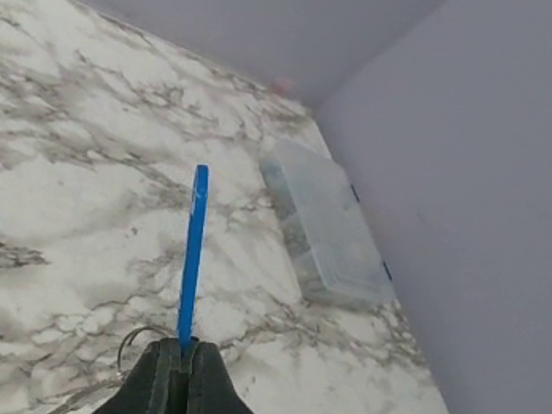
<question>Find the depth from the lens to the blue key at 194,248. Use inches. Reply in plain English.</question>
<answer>The blue key at 194,248 has a depth from the camera of 5.4 in.</answer>
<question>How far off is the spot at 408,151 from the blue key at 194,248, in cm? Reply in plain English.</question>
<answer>The real-world distance between the blue key at 194,248 and the spot at 408,151 is approximately 82.6 cm.</answer>
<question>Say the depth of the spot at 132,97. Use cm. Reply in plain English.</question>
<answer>The camera is separated from the spot at 132,97 by 64.6 cm.</answer>
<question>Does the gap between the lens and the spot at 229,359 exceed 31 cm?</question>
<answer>Yes.</answer>
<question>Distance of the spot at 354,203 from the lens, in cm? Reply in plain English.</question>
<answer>The camera is separated from the spot at 354,203 by 82.9 cm.</answer>
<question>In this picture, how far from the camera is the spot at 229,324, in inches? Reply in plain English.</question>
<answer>From where the picture was taken, the spot at 229,324 is about 21.9 in away.</answer>
